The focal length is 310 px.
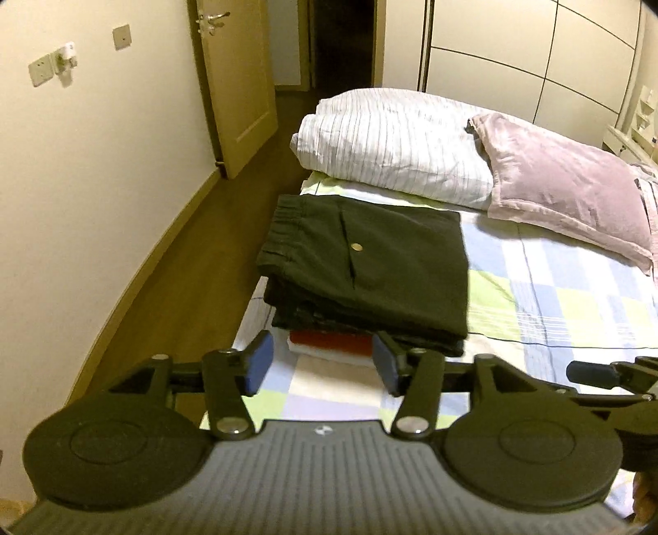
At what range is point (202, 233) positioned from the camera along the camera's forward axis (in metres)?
1.493

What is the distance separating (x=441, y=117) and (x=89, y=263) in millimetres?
1387

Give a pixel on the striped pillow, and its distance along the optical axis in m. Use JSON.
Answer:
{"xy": [395, 144], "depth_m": 0.733}

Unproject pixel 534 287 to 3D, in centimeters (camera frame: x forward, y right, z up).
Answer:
(57.0, 47.2, -5.2)

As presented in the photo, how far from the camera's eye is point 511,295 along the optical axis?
1.826ft

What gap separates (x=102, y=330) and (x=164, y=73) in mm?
1167

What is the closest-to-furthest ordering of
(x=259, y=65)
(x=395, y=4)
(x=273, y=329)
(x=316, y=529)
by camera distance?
(x=316, y=529) → (x=273, y=329) → (x=395, y=4) → (x=259, y=65)

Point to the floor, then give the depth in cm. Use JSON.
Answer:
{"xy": [177, 264], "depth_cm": 135.3}

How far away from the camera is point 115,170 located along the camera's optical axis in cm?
98.4

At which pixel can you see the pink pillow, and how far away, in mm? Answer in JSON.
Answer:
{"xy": [572, 194], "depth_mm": 602}

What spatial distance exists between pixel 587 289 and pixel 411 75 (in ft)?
5.933

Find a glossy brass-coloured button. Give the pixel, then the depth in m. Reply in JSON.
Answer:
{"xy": [356, 247], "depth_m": 0.419}

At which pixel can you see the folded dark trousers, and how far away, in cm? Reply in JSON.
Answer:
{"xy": [387, 264], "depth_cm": 40.6}

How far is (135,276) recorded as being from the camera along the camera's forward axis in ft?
3.940

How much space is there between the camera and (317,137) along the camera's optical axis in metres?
0.735

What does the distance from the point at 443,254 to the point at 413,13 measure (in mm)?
1832

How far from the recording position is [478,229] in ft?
2.246

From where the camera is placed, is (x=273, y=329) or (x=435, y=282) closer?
(x=435, y=282)

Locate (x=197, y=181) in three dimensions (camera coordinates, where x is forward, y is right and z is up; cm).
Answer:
(159.4, -71.1, 46.2)

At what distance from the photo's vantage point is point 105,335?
3.367ft

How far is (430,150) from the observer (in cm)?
73.5

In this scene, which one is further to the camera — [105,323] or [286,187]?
[286,187]
